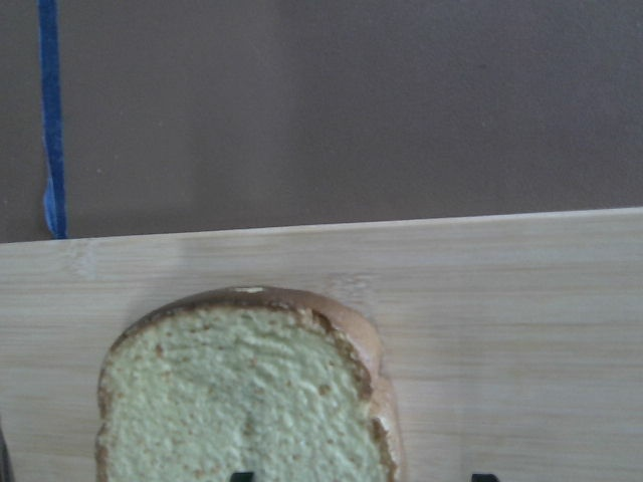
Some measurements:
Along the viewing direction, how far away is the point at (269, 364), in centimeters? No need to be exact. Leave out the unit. 16
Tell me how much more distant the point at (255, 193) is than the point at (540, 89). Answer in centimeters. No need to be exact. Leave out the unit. 3
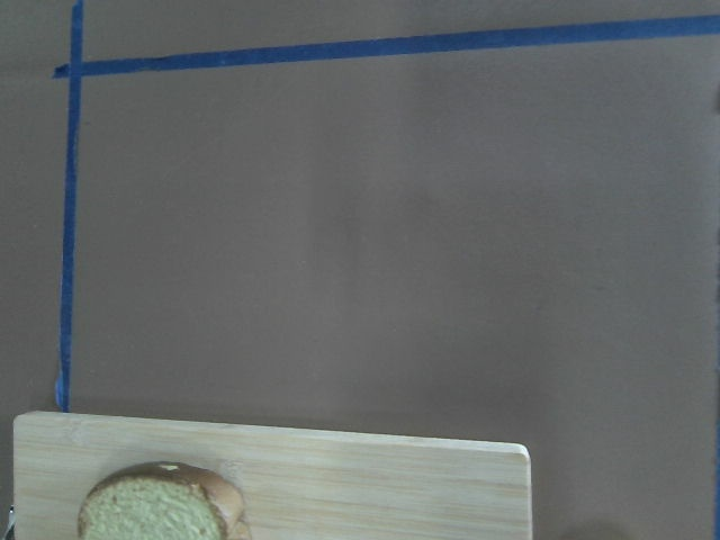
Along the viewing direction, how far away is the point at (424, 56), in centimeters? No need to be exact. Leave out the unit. 31
